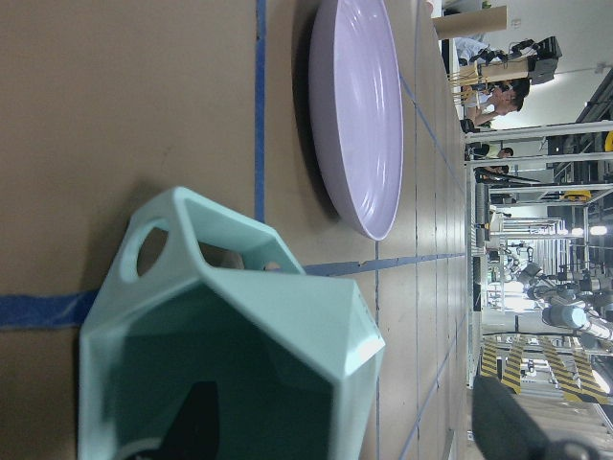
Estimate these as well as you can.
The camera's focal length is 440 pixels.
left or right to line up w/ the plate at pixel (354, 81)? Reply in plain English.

For the plate at pixel (354, 81), it's right.

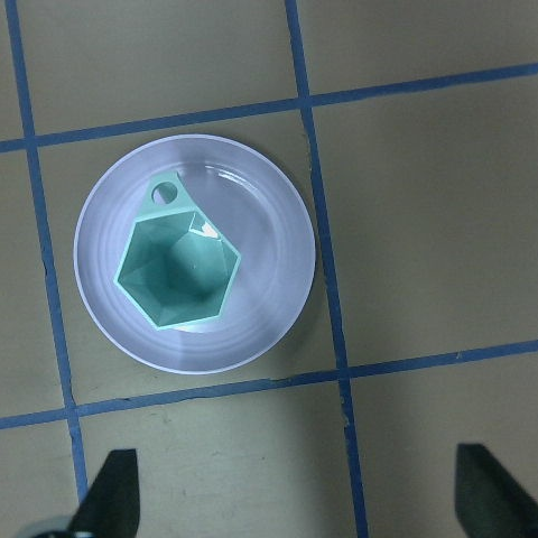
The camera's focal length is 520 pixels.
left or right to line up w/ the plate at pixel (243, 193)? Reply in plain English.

For the plate at pixel (243, 193), it's left.

